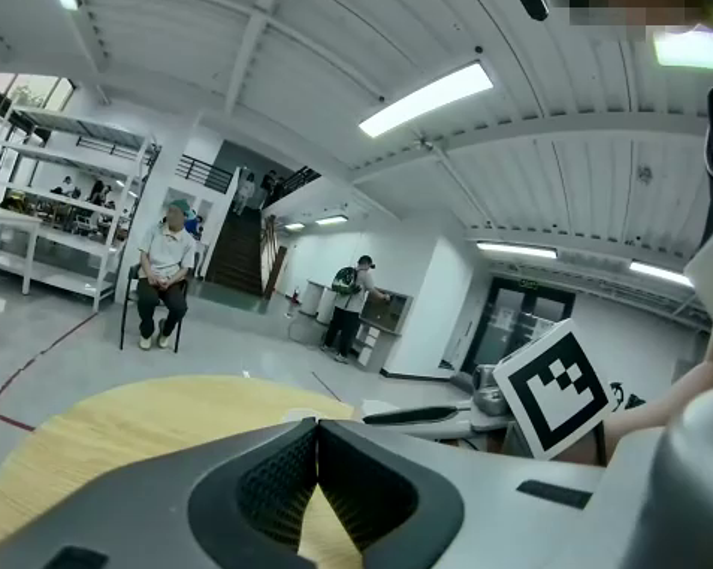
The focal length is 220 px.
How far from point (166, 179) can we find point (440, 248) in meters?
4.142

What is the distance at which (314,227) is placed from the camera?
254.58 inches

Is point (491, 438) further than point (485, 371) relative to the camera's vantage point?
No

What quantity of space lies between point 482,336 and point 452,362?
3.064ft

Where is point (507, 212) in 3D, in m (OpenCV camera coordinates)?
(2.316, -1.128, 3.229)

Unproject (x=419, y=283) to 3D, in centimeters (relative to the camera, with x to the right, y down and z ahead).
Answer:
(103.3, -3.4, 374.7)

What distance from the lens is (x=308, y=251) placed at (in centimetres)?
628.2

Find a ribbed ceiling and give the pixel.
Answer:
(281, 26)

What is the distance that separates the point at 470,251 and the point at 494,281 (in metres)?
1.540

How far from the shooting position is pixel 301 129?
2.896 m

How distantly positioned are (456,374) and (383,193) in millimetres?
4323

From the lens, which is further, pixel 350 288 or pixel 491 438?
pixel 350 288

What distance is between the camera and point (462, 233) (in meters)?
4.195

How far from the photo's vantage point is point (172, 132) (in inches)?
80.41

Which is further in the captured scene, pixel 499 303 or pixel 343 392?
pixel 499 303

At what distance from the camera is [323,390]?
7.217 feet

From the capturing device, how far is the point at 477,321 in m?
5.198

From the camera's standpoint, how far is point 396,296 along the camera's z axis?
12.545 ft
